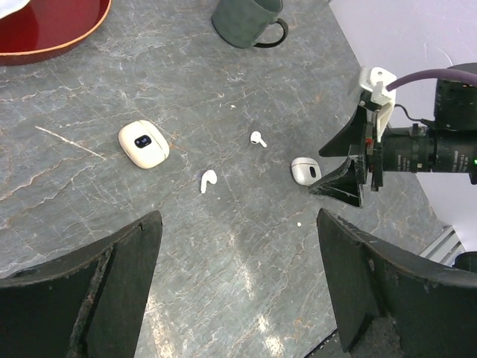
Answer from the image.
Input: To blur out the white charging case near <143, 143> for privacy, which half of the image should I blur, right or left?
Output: left
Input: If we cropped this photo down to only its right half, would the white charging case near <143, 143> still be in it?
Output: no
